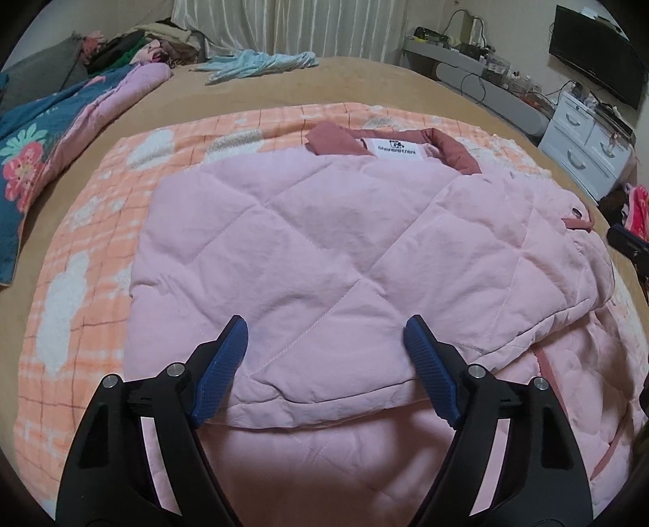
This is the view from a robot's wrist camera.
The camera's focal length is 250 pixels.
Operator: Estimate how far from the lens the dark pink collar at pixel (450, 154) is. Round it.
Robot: approximately 29 cm
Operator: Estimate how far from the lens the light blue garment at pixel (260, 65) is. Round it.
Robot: approximately 64 cm
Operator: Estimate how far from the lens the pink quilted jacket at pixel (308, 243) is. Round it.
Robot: approximately 13 cm
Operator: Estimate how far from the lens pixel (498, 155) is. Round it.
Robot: approximately 38 cm
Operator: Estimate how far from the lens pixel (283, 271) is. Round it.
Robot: approximately 12 cm
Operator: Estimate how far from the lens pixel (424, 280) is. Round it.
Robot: approximately 12 cm
